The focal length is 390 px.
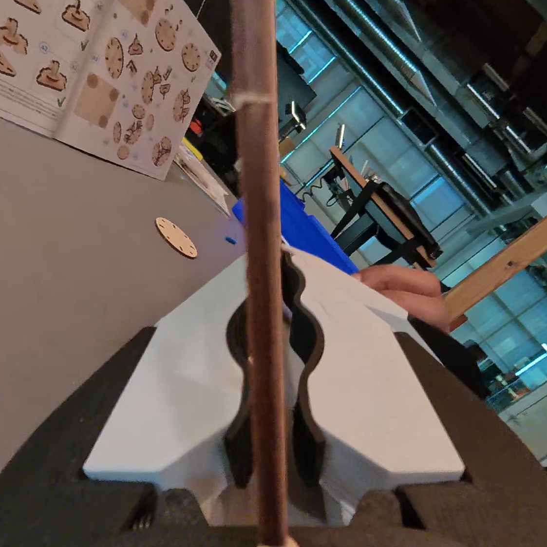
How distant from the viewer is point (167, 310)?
28.7 centimetres

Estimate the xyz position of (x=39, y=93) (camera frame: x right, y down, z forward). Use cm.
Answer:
(-17.7, -13.5, 31.2)

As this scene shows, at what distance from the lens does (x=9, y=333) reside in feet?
0.542

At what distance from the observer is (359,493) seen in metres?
0.067

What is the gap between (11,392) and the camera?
14.7cm

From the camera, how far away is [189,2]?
1.405ft

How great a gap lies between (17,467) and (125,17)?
0.381 meters

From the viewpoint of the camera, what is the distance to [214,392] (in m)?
0.077

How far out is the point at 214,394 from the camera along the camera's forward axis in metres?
0.077

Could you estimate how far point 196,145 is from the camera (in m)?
2.488

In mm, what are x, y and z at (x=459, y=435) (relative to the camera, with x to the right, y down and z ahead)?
(33, 29, 68)

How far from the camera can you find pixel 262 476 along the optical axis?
0.059m

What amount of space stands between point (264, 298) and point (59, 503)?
45mm

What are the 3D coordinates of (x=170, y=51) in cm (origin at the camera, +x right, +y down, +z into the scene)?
(-10.3, -22.1, 41.2)
